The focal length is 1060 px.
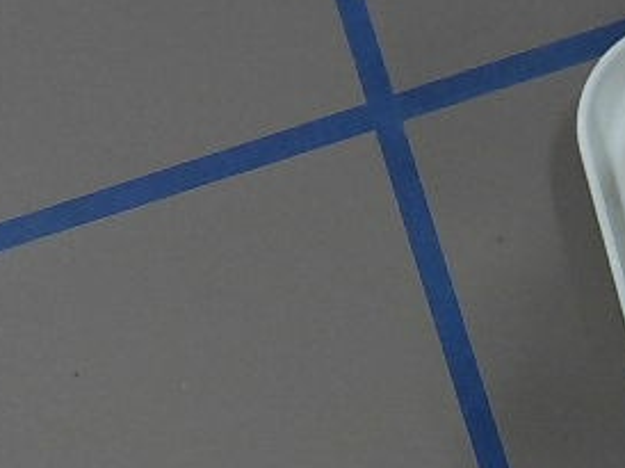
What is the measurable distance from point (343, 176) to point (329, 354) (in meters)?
0.063

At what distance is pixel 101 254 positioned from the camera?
0.382 m

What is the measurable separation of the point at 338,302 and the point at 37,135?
126 millimetres

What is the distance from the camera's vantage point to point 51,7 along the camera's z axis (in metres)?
0.395

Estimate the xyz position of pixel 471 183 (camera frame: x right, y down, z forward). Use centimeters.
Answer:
(5.5, -1.7, 37.5)

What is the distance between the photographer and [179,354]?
376 millimetres

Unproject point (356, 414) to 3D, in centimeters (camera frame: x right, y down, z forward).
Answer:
(1.6, 6.3, 36.8)

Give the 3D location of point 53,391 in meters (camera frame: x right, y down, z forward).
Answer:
(-0.093, 0.057, 0.378)

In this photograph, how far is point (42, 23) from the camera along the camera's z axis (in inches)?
15.53

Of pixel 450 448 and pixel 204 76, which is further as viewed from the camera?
pixel 204 76

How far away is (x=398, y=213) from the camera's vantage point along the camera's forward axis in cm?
37.5

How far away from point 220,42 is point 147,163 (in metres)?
0.050

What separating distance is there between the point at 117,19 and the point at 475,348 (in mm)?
174

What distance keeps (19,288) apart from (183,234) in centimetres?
6.3

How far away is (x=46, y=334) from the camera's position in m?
0.381

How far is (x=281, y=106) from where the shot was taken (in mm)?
384

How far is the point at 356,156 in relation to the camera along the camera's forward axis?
1.243 feet

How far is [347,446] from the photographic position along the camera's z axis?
0.367 meters

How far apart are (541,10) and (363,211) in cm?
9.3
